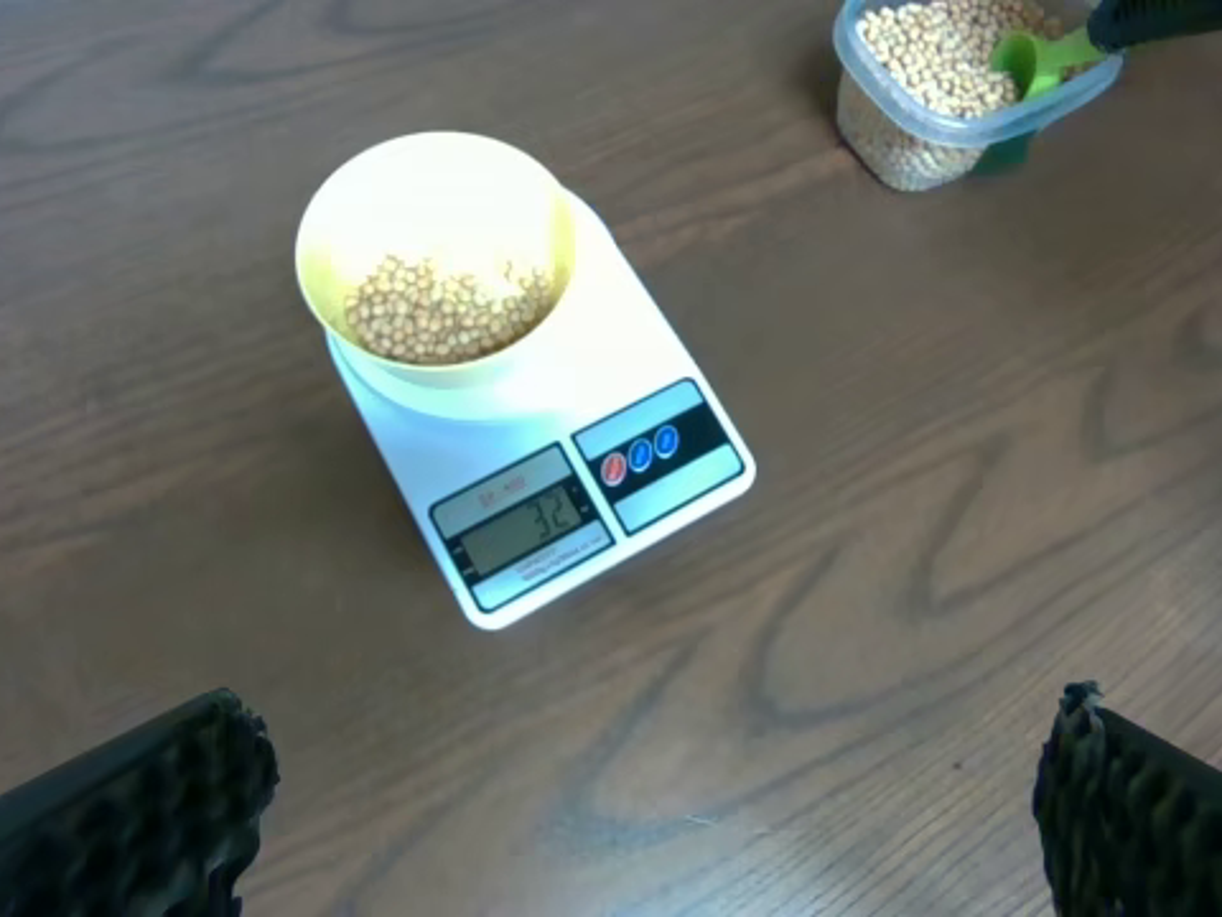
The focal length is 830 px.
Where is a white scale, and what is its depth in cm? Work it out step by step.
Location: (558, 469)
Endpoints: (402, 490), (675, 338)
Apparent span = √((675 - 402)² + (490 - 338)²) = 312 px
True span ≈ 14.9 cm
Depth = focal length × true span / apparent span = 830 × 14.9 / 312 = 39.6 cm
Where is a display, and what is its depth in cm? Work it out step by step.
Location: (540, 520)
Endpoints: (468, 557), (572, 503)
Apparent span = √((572 - 468)² + (557 - 503)²) = 117 px
True span ≈ 5.2 cm
Depth = focal length × true span / apparent span = 830 × 5.2 / 117 = 36.9 cm
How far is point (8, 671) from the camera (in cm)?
34.5
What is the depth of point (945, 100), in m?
0.437
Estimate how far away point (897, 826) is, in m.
0.358
